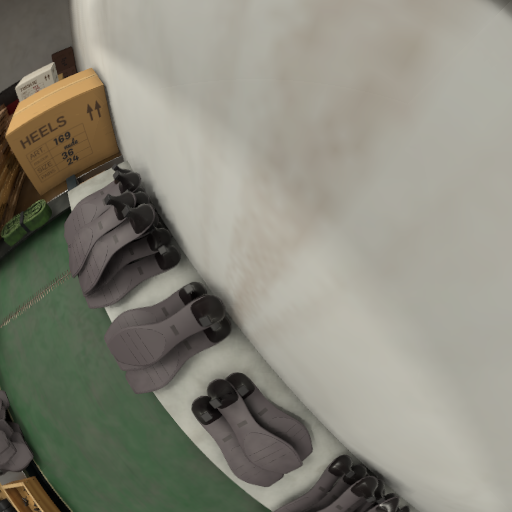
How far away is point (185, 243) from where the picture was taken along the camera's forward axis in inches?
16.75

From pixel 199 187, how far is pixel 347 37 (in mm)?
200

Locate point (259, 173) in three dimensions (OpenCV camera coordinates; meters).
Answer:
(0.002, -0.052, 0.137)

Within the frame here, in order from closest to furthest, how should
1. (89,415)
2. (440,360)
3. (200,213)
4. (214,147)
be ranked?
(440,360) < (214,147) < (200,213) < (89,415)

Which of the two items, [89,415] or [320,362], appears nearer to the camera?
[320,362]

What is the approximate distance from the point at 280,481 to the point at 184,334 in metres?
0.370

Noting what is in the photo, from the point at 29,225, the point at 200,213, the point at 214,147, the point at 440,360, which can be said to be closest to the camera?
the point at 440,360

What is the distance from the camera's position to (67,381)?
1.108 feet

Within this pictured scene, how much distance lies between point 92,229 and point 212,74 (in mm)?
406

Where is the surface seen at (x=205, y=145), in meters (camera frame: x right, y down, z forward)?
(-0.042, -0.093, 0.170)

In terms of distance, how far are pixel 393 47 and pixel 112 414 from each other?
625mm

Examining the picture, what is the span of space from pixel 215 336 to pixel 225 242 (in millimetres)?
232

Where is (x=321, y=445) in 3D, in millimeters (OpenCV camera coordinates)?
(137, 396, 339)

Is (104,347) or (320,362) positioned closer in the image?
(320,362)

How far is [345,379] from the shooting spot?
0.186 metres

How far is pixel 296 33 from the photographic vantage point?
0.061 meters

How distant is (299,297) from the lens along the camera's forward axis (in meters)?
0.178

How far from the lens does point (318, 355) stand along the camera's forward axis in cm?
20.6

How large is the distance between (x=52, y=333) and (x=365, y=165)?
26.35 inches

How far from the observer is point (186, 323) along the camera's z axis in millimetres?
360

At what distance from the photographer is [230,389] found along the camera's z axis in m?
0.344

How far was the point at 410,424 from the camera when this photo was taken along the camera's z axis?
5.05 inches

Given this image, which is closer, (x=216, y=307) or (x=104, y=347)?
(x=216, y=307)
